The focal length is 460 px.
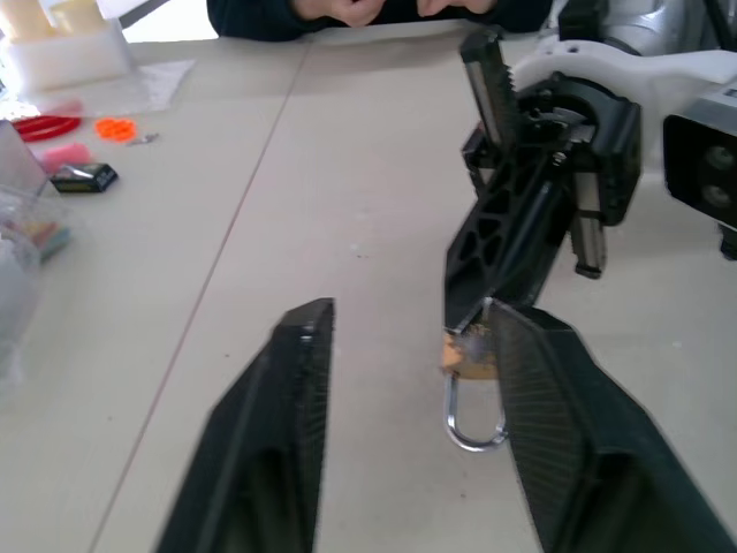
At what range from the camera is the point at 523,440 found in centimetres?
8.1

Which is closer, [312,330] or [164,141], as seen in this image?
[312,330]

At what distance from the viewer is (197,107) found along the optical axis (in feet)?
1.712

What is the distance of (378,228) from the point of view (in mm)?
340

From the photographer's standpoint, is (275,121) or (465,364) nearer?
(465,364)

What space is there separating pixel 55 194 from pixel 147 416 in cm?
27.0

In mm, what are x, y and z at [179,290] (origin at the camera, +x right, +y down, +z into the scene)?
(-130, 9, 312)

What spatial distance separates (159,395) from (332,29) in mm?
608

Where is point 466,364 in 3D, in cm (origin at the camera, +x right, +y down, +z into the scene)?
(3.0, 2.6, 13.7)

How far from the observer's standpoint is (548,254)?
0.512 feet

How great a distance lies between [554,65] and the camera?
166mm

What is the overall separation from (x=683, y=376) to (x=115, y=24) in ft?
2.364

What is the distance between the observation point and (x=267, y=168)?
1.356 ft

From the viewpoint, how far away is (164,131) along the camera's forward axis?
483 mm

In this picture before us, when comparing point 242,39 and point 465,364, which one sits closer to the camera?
point 465,364

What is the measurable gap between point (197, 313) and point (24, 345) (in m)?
0.111

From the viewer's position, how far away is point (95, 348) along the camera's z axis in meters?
0.282

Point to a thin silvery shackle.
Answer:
[469, 415]
